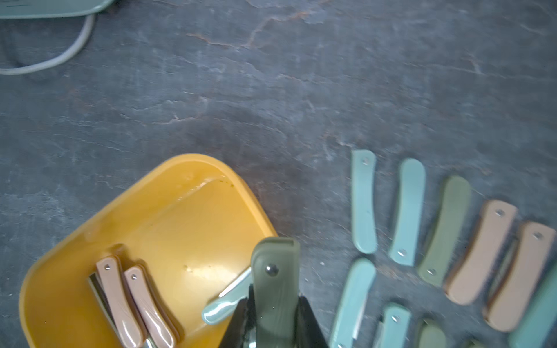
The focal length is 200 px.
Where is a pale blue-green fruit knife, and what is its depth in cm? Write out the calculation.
Pixel: (412, 170)
Edge pixels: (396, 210), (421, 213)
Span in pixels = √((421 - 396)² + (213 - 210)²) = 25 px
Actual span ≈ 2.4 cm
Depth = focal length · actual span / span in pixels = 200 · 2.4 / 25 = 19.2 cm
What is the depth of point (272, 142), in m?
0.223
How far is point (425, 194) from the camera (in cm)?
20.0
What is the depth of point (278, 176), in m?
0.221
